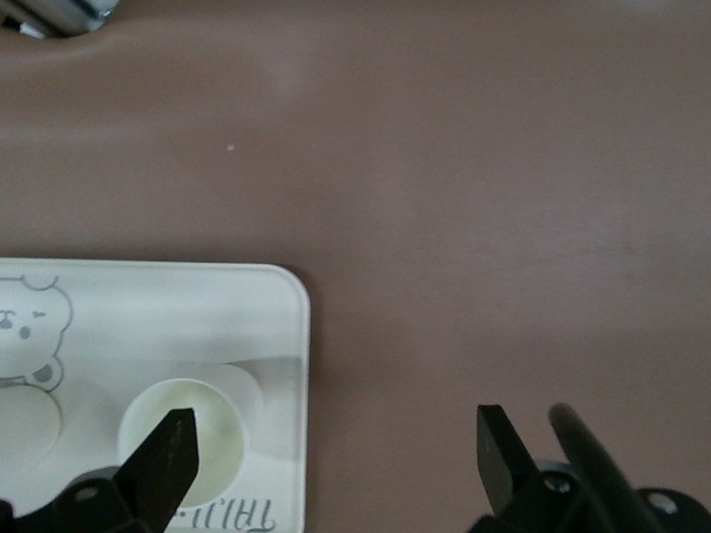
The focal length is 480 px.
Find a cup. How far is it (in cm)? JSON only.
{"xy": [16, 421], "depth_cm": 31.5}
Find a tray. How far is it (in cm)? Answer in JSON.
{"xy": [125, 327], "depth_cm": 36.0}
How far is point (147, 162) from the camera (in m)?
0.368
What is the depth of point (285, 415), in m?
0.354
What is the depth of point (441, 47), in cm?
36.7
